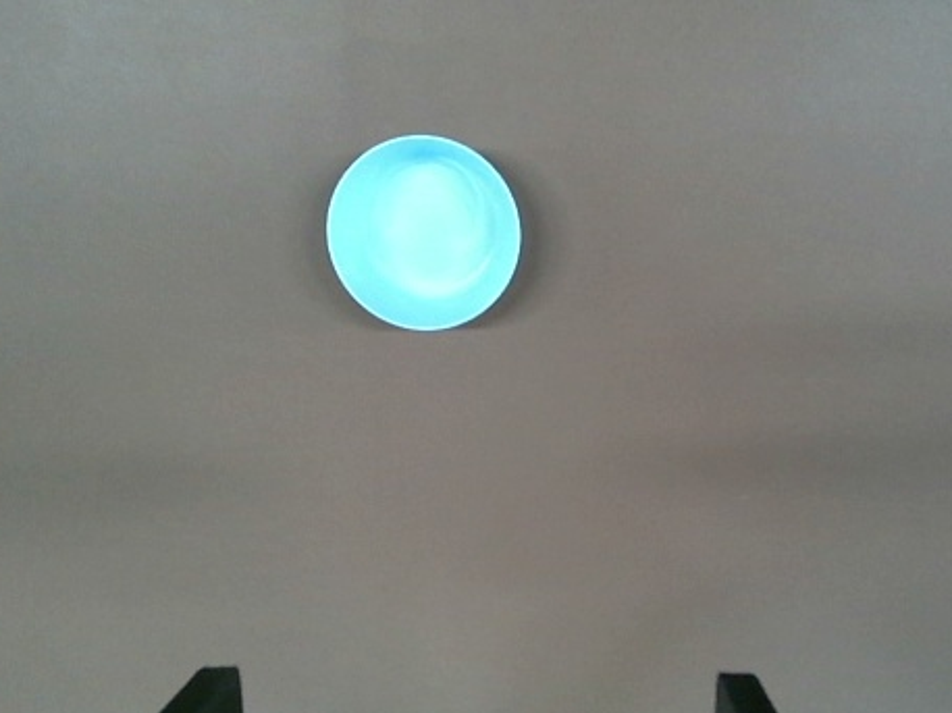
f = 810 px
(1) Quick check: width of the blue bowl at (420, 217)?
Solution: Approx. 12.2 cm.
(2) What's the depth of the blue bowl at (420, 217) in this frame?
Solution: Approx. 53.7 cm.
